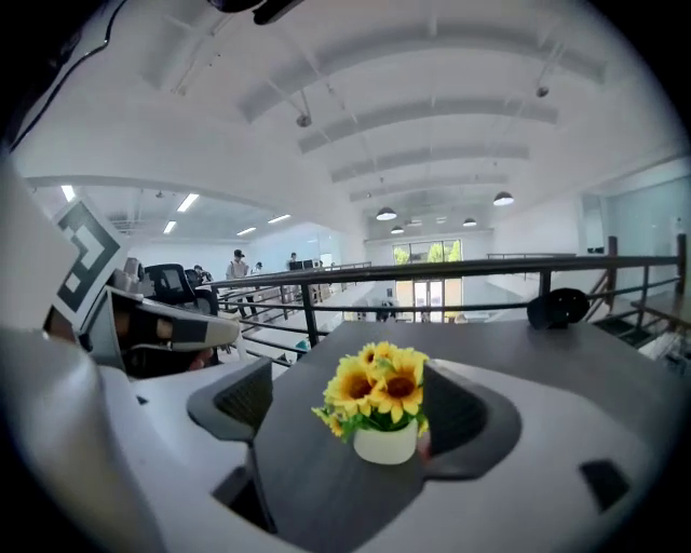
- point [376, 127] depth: 252.3 cm
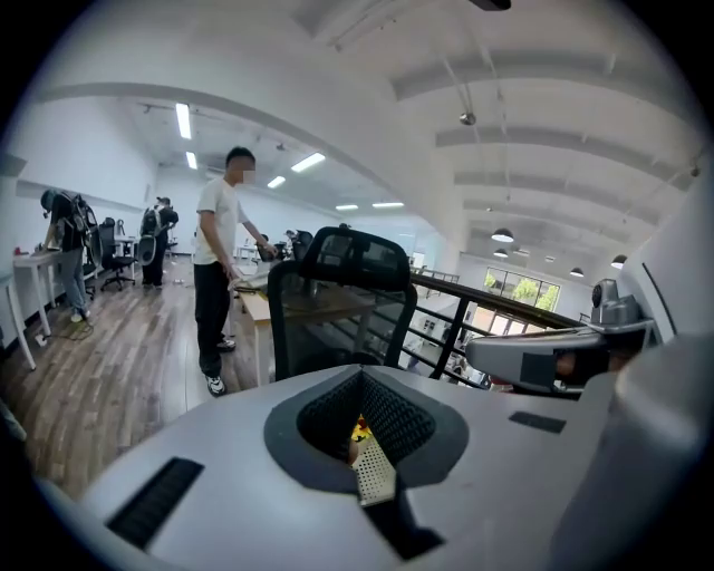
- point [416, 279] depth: 115.7 cm
